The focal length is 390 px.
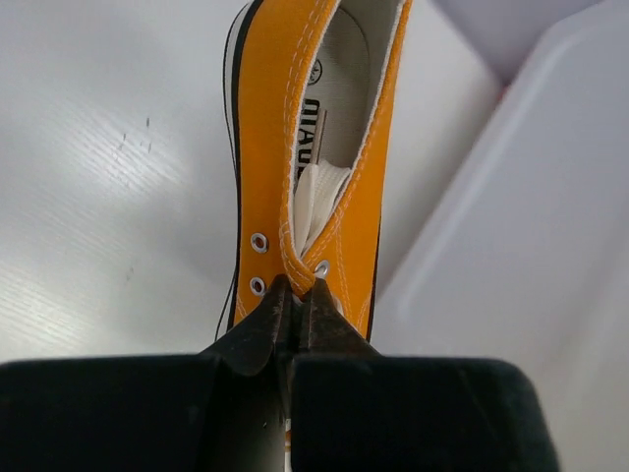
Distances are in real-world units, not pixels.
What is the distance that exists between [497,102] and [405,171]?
0.502 feet

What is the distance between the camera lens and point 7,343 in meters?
0.299

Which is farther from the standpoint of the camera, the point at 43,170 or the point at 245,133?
the point at 43,170

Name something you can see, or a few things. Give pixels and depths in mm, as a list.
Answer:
- loose orange shoe [260,128]: 125 mm
- table [108,176]: 313 mm

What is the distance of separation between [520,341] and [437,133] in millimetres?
281

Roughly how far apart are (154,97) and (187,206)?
0.306 ft

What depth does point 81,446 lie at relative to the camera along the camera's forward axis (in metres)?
0.030

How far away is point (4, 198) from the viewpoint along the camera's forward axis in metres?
0.289

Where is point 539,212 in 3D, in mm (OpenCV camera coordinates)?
(145, -19, 250)

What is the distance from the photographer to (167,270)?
0.338 metres

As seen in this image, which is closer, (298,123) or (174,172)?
(298,123)

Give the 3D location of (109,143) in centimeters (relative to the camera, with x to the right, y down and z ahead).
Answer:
(-16.9, -8.0, 31.1)

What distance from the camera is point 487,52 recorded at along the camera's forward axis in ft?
1.414

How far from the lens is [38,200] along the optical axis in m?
0.297

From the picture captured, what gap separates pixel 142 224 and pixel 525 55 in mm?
425

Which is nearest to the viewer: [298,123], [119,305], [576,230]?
[298,123]

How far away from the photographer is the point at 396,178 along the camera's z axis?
0.413 meters

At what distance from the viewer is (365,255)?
0.507 feet
